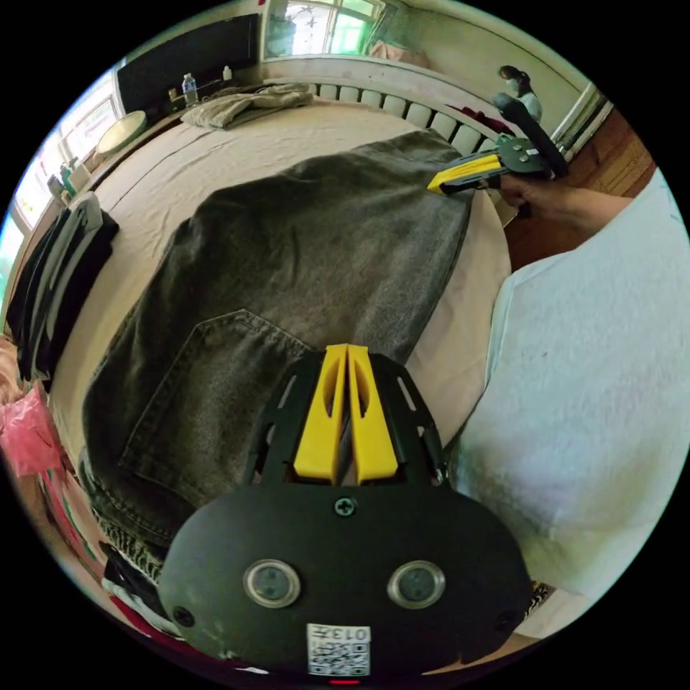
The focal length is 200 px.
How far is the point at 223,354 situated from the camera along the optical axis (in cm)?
16.3

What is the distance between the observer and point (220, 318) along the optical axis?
168mm

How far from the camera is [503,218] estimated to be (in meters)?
0.91

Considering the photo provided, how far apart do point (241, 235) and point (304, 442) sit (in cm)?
21.3

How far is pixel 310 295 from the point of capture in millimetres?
193

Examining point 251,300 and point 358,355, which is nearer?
point 358,355

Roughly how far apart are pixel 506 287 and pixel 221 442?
419 millimetres

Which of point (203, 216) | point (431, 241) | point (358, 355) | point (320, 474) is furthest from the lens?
point (431, 241)

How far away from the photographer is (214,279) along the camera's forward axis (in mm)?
167

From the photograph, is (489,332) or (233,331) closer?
(233,331)

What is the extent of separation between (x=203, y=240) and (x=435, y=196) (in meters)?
0.35

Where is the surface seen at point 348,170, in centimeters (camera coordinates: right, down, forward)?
(0.0, -26.9, 23.1)

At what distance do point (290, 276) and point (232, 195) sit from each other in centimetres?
13.0

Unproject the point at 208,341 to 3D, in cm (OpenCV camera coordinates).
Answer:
(-13.2, -0.9, 16.2)

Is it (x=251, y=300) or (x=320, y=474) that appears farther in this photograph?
(x=251, y=300)

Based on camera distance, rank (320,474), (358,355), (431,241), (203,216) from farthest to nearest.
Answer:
1. (431,241)
2. (203,216)
3. (358,355)
4. (320,474)

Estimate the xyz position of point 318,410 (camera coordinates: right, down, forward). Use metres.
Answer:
(-0.012, 0.024, 0.081)

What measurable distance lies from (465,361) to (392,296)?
12.7 centimetres

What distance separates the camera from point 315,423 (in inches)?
2.97

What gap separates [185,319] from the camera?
0.495 feet

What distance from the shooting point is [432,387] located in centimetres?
21.9

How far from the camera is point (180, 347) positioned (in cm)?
14.8

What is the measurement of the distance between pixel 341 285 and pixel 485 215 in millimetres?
397
